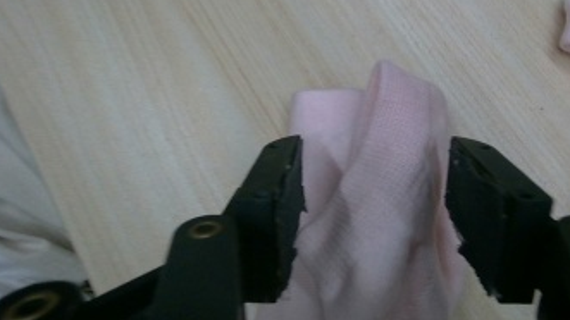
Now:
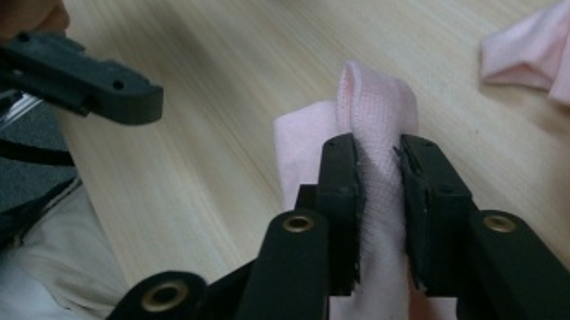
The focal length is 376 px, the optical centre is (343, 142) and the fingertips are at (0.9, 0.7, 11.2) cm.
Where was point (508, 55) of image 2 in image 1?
out of view
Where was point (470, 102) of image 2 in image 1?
[539, 70]
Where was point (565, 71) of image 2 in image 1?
out of view
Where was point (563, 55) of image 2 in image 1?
out of view
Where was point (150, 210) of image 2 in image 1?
[104, 136]
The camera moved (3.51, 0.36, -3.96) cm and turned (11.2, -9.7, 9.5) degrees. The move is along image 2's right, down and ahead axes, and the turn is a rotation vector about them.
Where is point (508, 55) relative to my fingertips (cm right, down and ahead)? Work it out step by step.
Same point in image 1: out of view, so can't triangulate
Depth ≈ 15.7 cm
Right of the camera = (x − centre x) × depth ÷ focal length = (508 − 343) × 15.7 ÷ 376 = 6.9 cm
Down from the camera = (y − centre y) × depth ÷ focal length = (55 − 142) × 15.7 ÷ 376 = -3.6 cm
Offset = (right, down, depth) − fingertips = (6.9, -3.6, 15.7) − (0.9, 0.7, 11.2) = (6.0, -4.3, 4.5) cm
Between the fingers? no
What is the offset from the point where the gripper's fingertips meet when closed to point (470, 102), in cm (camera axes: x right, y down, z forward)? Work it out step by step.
Same point in image 1: (539, 70)
Lens distortion: small
Without the rotation = (539, 70) rotated by (-11.2, 9.7, -9.5) degrees = (611, 101)
Parallax in x = 611 − 470 = 141 px
Pixels from centre = 611 − 343 = 268 px
Depth = (focal length × move right − pixels from centre × move ahead) ÷ parallax = (376 × 3.51 − 268 × (-3.96)) ÷ 141 = (1319.76 − (-1061.28)) ÷ 141 = 2381.04 ÷ 141 = 16.9 cm
Right of the camera = (x − centre x) × depth ÷ focal length = (470 − 343) × 16.9 ÷ 376 = 5.7 cm
Down from the camera = (y − centre y) × depth ÷ focal length = (102 − 142) × 16.9 ÷ 376 = -1.8 cm
Offset = (right, down, depth) − fingertips = (5.7, -1.8, 16.9) − (0.9, 0.7, 11.2) = (4.8, -2.5, 5.7) cm
Between the fingers? no
